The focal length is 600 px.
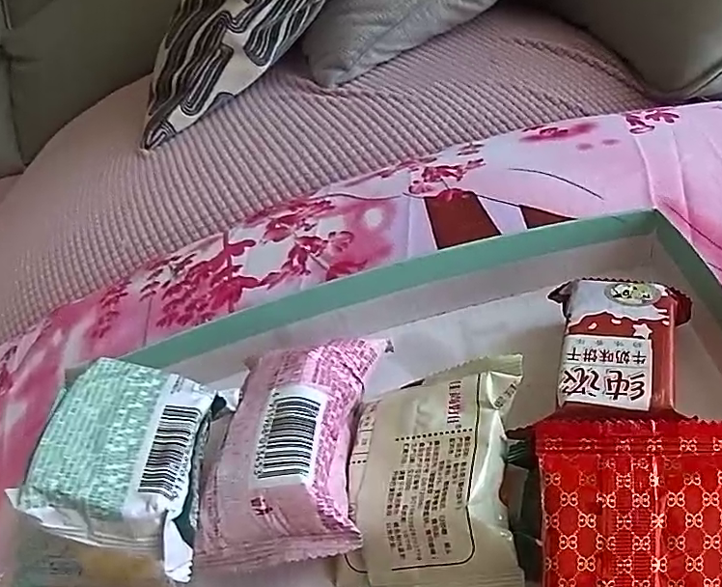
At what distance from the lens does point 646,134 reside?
0.33m

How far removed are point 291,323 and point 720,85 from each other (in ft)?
1.14

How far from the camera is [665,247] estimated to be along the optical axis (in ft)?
0.76

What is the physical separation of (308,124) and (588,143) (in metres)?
0.20

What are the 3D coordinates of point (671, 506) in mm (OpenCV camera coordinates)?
(77, 51, 126)

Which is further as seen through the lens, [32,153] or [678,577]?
[32,153]

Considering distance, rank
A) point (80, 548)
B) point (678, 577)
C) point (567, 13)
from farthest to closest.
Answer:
point (567, 13), point (80, 548), point (678, 577)

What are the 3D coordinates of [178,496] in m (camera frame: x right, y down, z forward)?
(-0.053, 0.054, 0.156)

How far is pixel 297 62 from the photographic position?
1.699ft

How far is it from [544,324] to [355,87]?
297 mm

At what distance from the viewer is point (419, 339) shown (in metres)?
0.25

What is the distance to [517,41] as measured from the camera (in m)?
0.46

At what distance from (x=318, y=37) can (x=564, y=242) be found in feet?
1.09

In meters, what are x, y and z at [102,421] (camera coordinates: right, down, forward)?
(-0.081, 0.034, 0.169)

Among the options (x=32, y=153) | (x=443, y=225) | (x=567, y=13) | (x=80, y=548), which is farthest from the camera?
(x=32, y=153)

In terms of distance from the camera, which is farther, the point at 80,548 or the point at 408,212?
the point at 408,212

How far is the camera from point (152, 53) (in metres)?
0.82

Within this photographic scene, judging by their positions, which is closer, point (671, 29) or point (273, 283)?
point (273, 283)

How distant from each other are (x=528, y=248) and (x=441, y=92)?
22.9 cm

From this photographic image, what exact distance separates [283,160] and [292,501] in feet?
0.98

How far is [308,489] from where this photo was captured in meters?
0.16

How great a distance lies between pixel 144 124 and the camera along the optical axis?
20.08 inches

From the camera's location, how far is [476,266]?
24.8 cm
